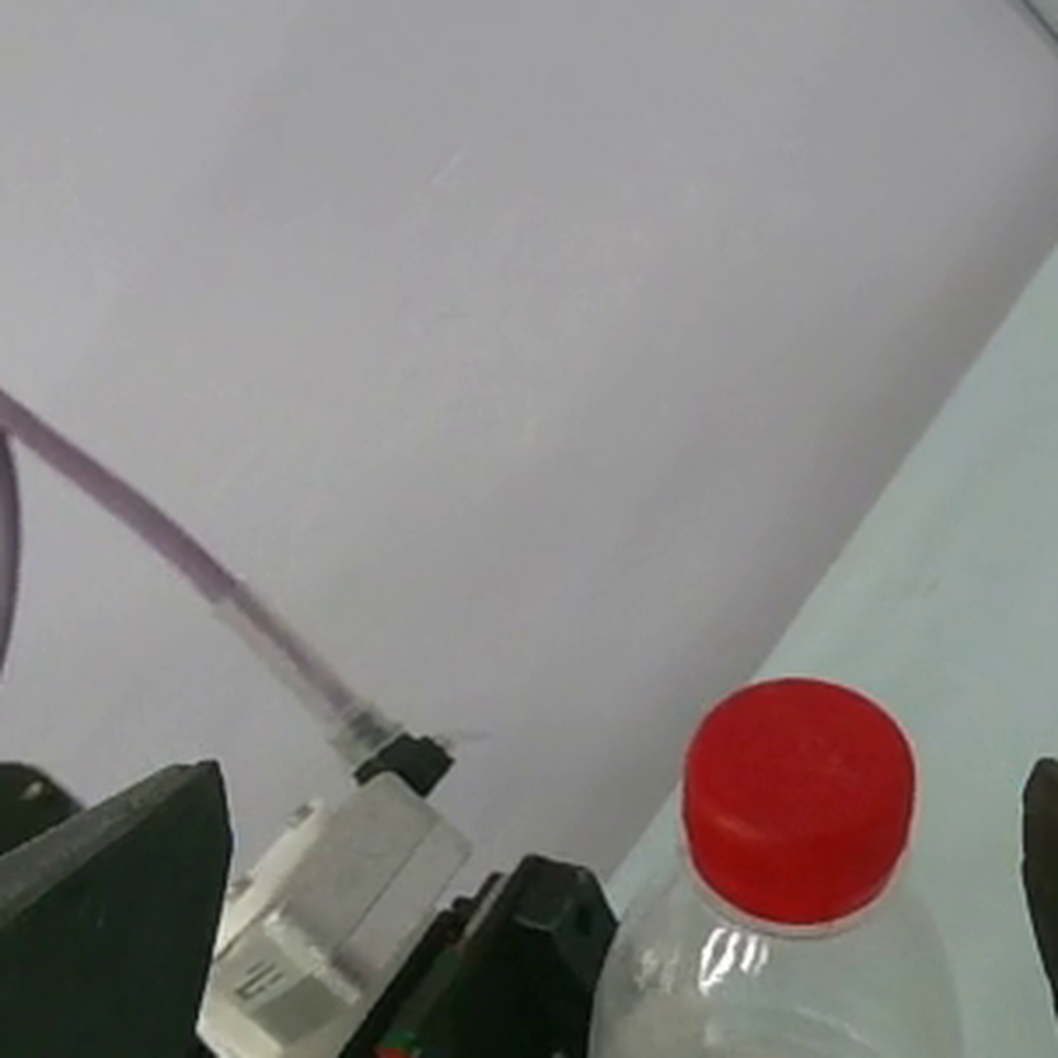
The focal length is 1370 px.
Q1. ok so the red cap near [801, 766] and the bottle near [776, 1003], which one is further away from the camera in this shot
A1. The bottle.

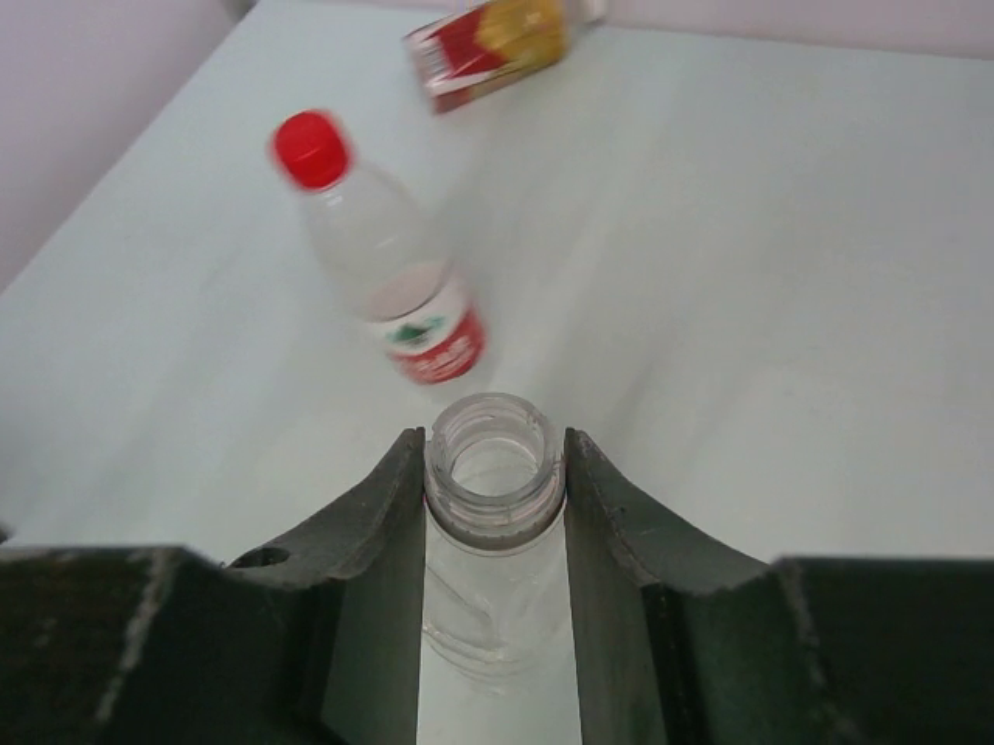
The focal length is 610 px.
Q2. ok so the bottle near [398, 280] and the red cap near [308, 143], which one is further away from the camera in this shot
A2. The bottle.

